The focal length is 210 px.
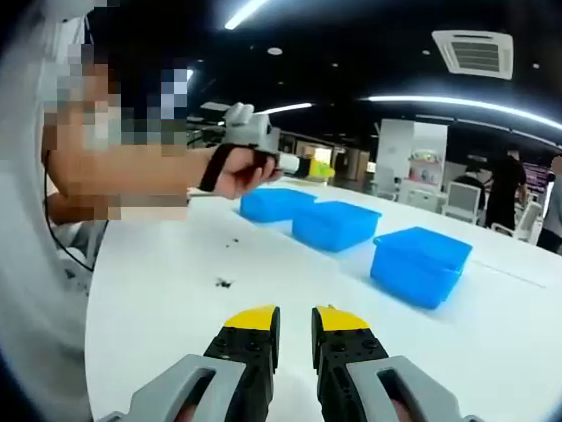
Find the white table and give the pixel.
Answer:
(530,337)

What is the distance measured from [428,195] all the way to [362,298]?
3.124 metres

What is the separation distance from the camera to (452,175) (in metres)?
3.350

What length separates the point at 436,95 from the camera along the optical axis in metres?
2.432

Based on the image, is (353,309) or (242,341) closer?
(242,341)

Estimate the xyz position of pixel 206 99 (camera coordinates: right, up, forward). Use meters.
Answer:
(-1.864, 2.703, 4.421)

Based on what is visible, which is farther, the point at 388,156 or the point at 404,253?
the point at 388,156

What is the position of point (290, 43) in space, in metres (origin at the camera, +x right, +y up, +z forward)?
(0.088, 2.370, 2.295)

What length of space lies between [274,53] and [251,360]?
11.780 feet

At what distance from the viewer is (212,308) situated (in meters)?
0.175

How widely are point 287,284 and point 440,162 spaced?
404.2 centimetres

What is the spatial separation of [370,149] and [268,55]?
2938 mm

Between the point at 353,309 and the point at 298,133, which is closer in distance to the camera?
the point at 353,309

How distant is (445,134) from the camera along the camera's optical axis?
111.94 inches

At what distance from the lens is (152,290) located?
0.587 feet

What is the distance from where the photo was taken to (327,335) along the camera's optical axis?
0.258 ft

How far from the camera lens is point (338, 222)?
1.048 feet

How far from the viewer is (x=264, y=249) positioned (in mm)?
321
